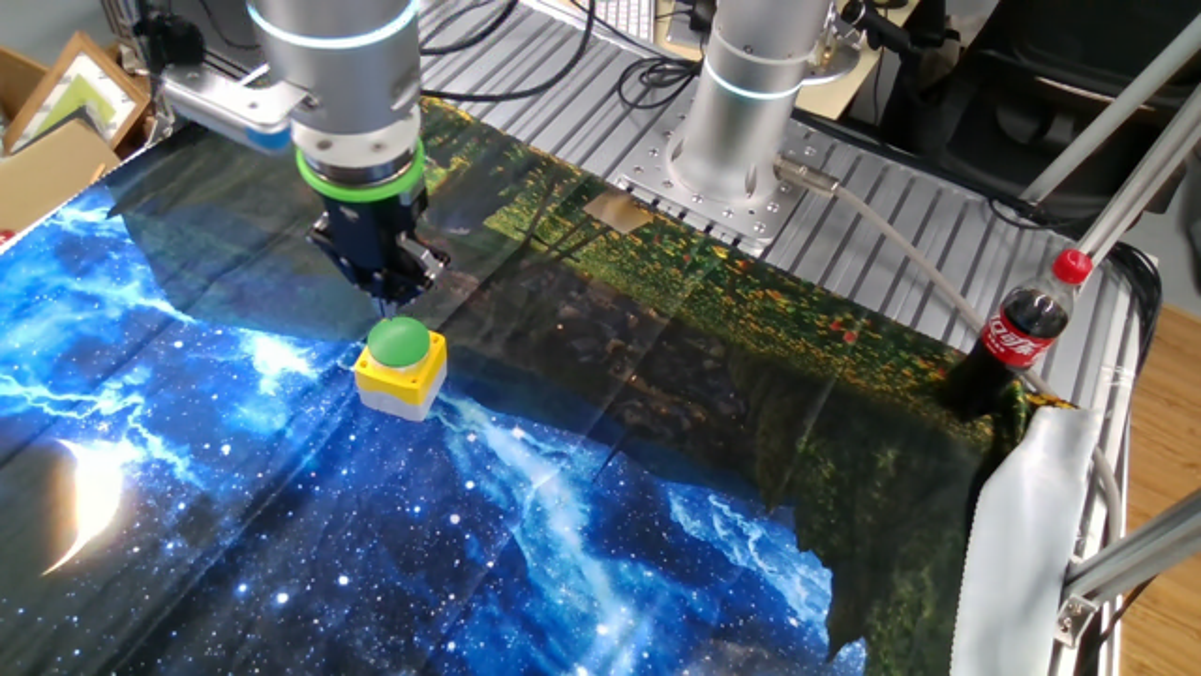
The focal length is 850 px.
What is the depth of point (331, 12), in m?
0.471
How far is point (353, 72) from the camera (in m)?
0.512
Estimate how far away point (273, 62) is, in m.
0.514
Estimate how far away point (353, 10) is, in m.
0.475
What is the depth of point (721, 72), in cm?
101.5
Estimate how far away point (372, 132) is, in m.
0.552
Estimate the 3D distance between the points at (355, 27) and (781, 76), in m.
0.631
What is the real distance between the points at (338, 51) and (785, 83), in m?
0.638
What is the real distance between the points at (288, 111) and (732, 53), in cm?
59.6
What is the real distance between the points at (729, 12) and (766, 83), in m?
0.092
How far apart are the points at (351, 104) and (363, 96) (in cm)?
0.9
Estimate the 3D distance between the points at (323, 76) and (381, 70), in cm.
3.4
